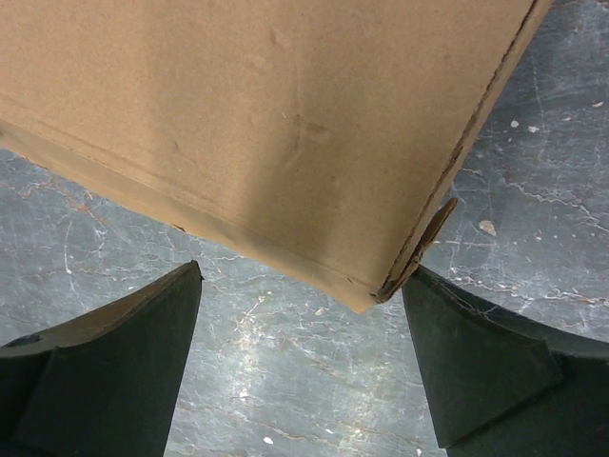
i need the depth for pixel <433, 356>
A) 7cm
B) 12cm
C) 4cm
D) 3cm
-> B) 12cm
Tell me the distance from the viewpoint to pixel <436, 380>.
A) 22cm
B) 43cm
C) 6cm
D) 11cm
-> D) 11cm
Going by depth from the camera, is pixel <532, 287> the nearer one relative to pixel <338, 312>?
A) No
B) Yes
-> B) Yes
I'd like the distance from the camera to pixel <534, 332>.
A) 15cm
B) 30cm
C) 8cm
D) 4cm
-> C) 8cm
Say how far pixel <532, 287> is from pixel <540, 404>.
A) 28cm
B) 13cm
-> B) 13cm
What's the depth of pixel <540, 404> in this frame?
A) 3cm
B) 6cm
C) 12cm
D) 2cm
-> B) 6cm
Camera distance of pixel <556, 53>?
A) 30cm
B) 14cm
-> B) 14cm
